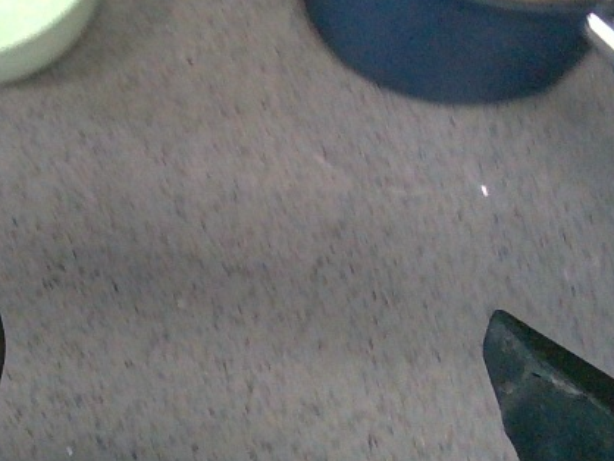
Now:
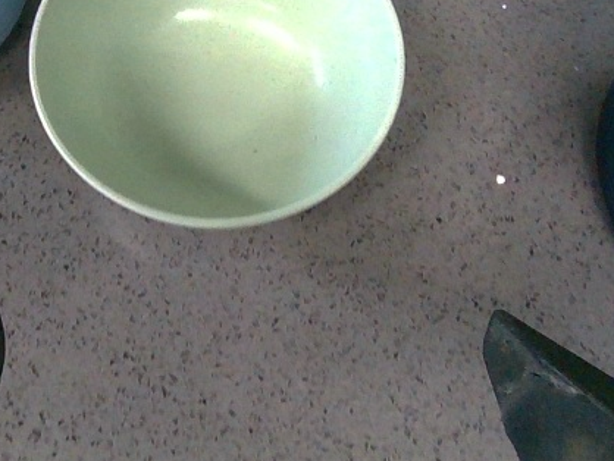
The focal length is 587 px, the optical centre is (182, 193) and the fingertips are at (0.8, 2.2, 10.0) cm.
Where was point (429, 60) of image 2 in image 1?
out of view
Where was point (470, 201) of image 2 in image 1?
[212, 44]
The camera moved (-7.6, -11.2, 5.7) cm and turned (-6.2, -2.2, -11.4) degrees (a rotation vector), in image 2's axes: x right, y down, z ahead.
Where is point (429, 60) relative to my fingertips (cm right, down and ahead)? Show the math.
Match in image 1: out of view, so can't triangulate
Estimated depth ≈ 27.1 cm
Right of the camera = (x - centre x) × depth / focal length = (429 - 182) × 27.1 / 587 = 11.4 cm
Down from the camera = (y - centre y) × depth / focal length = (60 - 193) × 27.1 / 587 = -6.1 cm
Offset = (right, down, depth) - fingertips = (11.4, -6.1, 27.1) - (0.8, 2.2, 10.0) = (10.6, -8.3, 17.1) cm
Is that point where the fingertips would close? no
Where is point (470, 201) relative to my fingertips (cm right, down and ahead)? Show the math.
Match in image 1: (212, 44)
Lens distortion: small
Corrected for the turn = (212, 44) rotated by (6.2, 2.2, 11.4) degrees = (272, -14)
Shift in y = -14 - 201 = -215 px
Pixels from centre = -14 - 193 = -207 px
Depth = (focal length × move down - pixels from centre × move ahead) / shift = (587 × (-11.2) - (-207) × 5.7) / (-215) = (-6574.4 - (-1179.9)) / (-215) = -5394.5 / (-215) = 25.1 cm
Right of the camera = (x - centre x) × depth / focal length = (470 - 182) × 25.1 / 587 = 12.3 cm
Down from the camera = (y - centre y) × depth / focal length = (201 - 193) × 25.1 / 587 = 0.3 cm
Offset = (right, down, depth) - fingertips = (12.3, 0.3, 25.1) - (0.8, 2.2, 10.0) = (11.5, -1.9, 15.1) cm
Is that point where the fingertips would close? no
